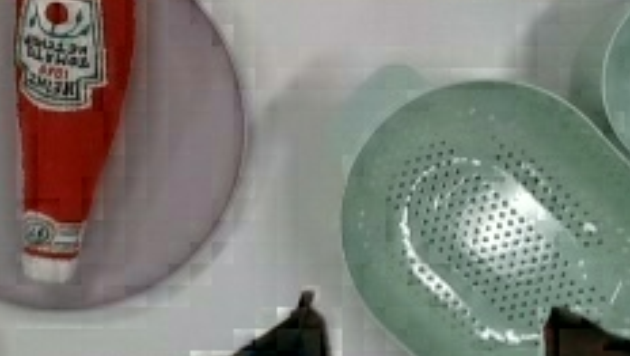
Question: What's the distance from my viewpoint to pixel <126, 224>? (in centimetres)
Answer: approximately 55.3 centimetres

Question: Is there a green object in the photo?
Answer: Yes, there is a green object in view.

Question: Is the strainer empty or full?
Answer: Empty

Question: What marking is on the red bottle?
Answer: It has a pale label with printed writing on it.

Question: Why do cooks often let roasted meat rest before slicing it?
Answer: Resting helps the meat keep more of its juices when it is cut.

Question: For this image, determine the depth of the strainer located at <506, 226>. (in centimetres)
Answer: approximately 56.0 centimetres

